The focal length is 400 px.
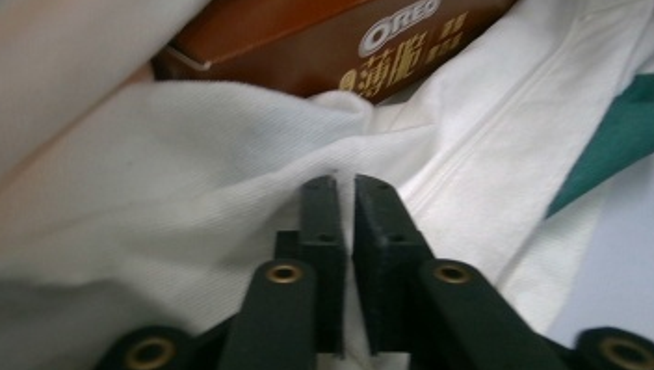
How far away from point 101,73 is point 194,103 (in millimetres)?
32

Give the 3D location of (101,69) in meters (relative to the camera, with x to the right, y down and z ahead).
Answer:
(-0.056, -0.029, 0.097)

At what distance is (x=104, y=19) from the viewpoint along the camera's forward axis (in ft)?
0.314

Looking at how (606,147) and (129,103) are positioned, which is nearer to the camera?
(129,103)

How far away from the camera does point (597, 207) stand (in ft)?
0.488

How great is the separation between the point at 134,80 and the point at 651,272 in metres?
0.173

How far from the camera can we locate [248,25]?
4.53 inches

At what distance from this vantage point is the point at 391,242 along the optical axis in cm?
7.8

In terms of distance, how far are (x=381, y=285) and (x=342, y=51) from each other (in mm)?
79

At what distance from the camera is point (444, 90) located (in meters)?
0.165

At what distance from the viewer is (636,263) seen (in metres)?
0.142

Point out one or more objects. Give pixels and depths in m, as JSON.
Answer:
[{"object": "box", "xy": [327, 21], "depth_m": 0.121}, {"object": "bag", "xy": [140, 168], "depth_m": 0.087}]

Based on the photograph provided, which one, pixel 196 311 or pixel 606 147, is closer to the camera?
pixel 196 311

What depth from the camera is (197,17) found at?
0.115 meters

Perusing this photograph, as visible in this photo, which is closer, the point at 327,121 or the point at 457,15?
the point at 327,121

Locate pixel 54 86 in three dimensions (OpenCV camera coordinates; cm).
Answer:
(-6.0, -2.2, 8.5)

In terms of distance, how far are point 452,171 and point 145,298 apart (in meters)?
0.107

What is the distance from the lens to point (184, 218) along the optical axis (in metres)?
0.087
